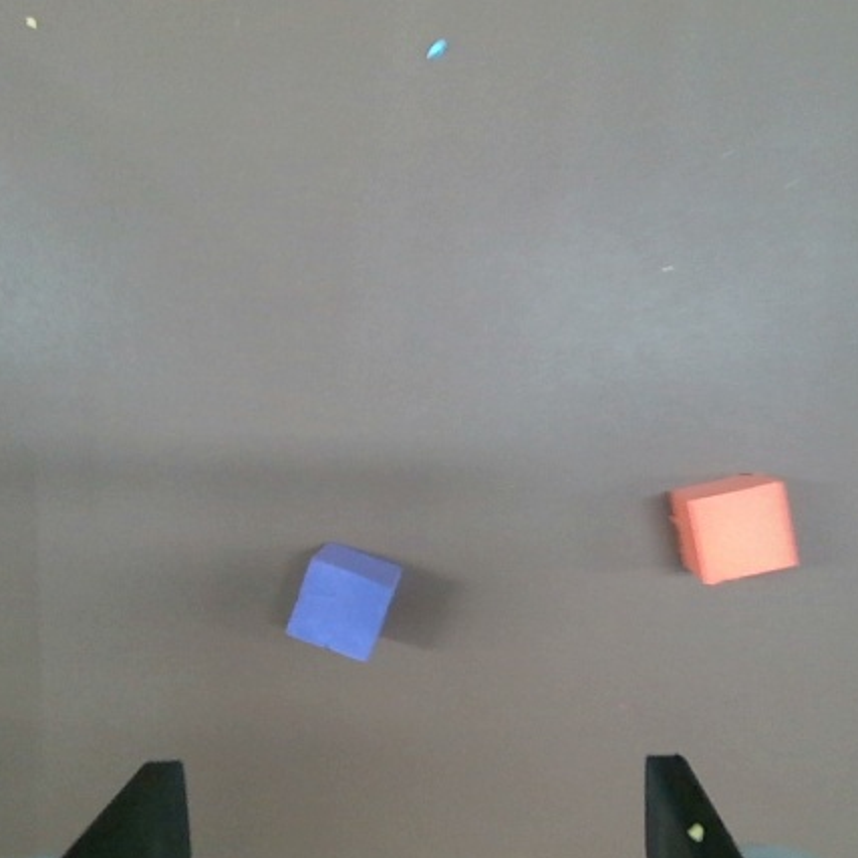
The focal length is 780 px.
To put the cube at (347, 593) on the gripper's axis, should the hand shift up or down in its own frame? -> down
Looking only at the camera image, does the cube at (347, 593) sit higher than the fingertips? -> yes
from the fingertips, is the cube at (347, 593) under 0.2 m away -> no
